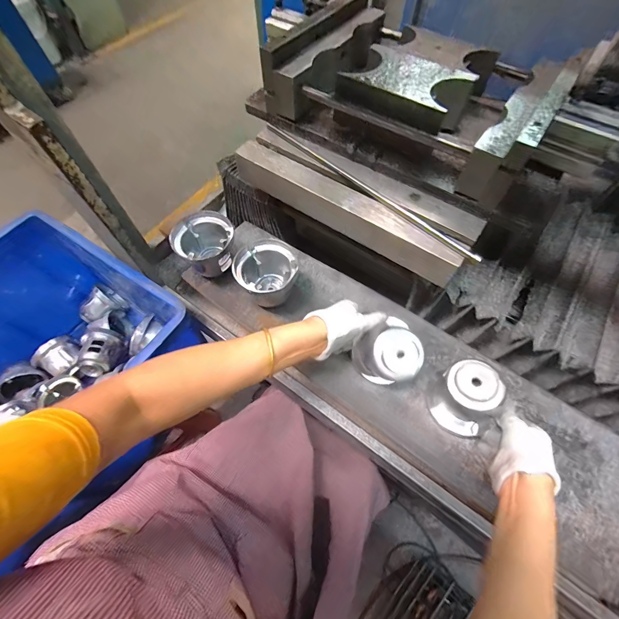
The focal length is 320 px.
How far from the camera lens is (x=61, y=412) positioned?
0.237 meters

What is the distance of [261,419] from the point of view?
0.584 meters

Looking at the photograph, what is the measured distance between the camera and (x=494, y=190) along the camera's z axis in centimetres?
35.0

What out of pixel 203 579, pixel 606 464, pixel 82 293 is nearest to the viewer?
pixel 203 579

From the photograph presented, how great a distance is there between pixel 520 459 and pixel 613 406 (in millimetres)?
184

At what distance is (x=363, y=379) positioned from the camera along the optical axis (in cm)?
45.7

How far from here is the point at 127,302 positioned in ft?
2.583

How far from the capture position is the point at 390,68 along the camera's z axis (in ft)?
1.273

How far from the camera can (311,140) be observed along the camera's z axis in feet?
1.466

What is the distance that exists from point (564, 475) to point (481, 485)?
109 mm

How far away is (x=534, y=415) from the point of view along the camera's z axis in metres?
0.430

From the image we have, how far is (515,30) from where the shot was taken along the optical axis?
0.707 meters

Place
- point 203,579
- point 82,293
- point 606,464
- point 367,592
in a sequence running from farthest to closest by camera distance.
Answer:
point 367,592, point 82,293, point 606,464, point 203,579

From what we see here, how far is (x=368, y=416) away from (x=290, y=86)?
18.07 inches

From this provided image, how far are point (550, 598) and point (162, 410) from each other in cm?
37.5

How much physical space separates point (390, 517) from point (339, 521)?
55.1 centimetres

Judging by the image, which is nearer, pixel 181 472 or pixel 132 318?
pixel 181 472

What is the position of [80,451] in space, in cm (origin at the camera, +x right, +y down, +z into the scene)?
(-16.6, 10.3, 23.0)

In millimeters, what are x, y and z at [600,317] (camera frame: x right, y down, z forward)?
(381, 11, 416)

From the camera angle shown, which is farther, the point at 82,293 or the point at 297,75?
the point at 82,293

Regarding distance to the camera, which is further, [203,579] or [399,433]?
[399,433]

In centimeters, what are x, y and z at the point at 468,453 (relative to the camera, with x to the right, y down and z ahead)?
(20.6, 18.7, 41.1)

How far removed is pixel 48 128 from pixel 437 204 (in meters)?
0.438
